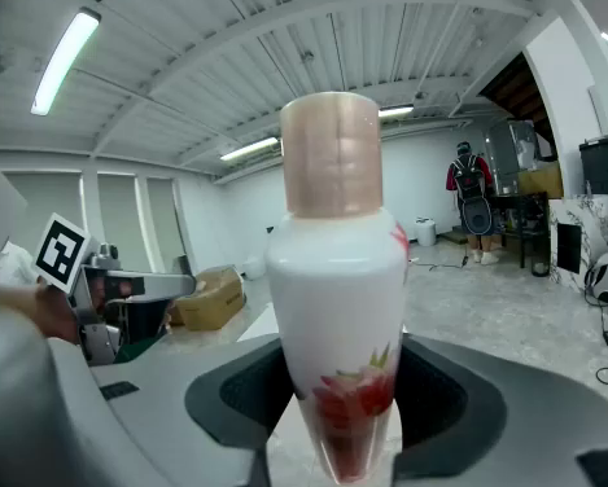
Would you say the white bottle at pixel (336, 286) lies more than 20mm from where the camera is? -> yes
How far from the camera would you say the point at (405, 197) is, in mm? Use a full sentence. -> The depth of the point at (405, 197) is 3863mm.
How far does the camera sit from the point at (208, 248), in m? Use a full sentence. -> The z-distance from the camera to the point at (208, 248) is 4.158m.
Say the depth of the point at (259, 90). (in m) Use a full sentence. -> The distance from the camera to the point at (259, 90) is 2.215m.
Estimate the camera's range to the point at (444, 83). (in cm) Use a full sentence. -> The distance from the camera to the point at (444, 83) is 197.4cm.
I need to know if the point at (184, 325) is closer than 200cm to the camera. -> no
